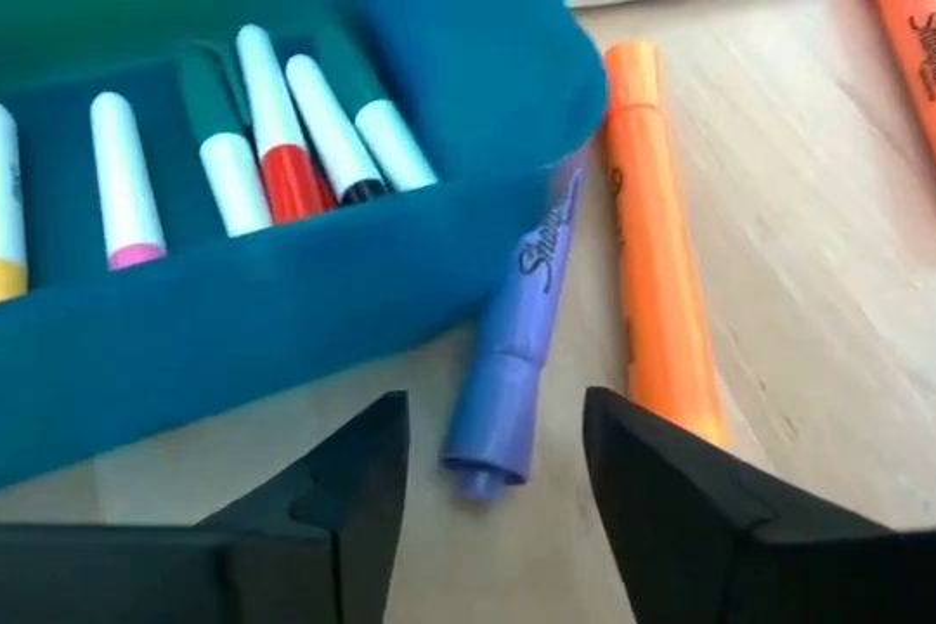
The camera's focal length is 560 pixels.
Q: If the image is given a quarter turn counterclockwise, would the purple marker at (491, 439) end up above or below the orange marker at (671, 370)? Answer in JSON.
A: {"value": "below"}
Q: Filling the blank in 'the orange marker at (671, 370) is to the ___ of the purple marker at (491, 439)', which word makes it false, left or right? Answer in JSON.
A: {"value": "left"}
